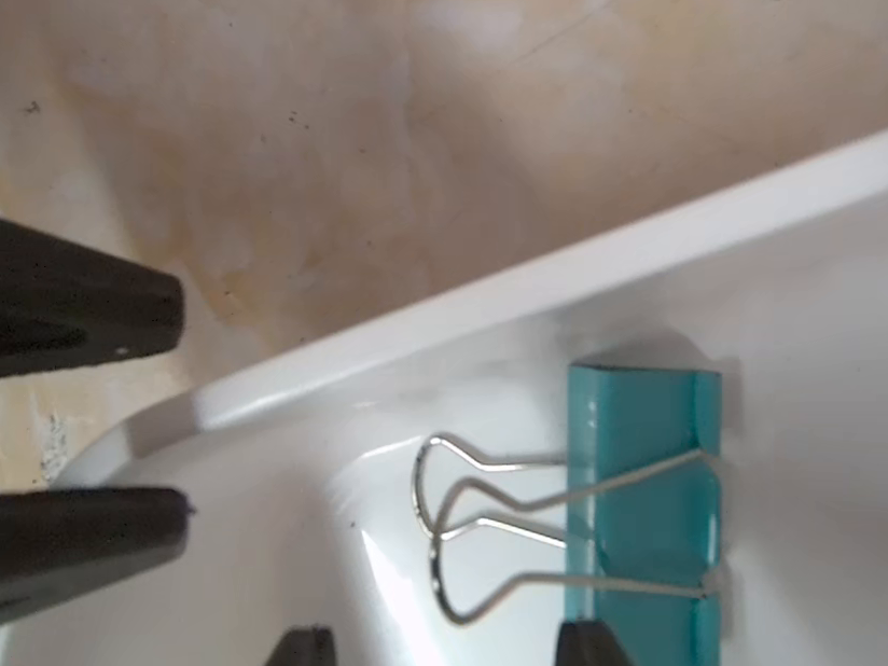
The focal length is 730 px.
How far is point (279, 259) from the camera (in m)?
0.17
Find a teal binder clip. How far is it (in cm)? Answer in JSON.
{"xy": [640, 499], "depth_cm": 12.8}
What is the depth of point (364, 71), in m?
0.16
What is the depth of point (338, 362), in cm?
9.1
